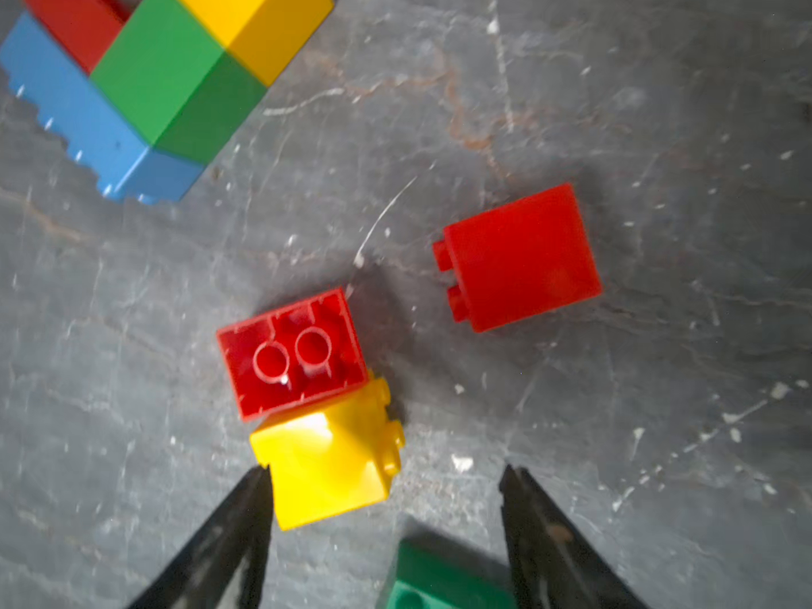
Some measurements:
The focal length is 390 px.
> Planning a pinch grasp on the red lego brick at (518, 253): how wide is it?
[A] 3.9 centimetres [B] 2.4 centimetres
A
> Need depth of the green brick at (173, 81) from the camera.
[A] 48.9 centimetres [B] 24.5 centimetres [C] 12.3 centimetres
C
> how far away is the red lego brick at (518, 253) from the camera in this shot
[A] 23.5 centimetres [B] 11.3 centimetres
B
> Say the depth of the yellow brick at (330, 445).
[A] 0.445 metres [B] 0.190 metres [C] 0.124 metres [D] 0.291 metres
C
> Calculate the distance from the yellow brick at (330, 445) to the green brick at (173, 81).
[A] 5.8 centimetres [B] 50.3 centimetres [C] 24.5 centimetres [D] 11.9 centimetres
D
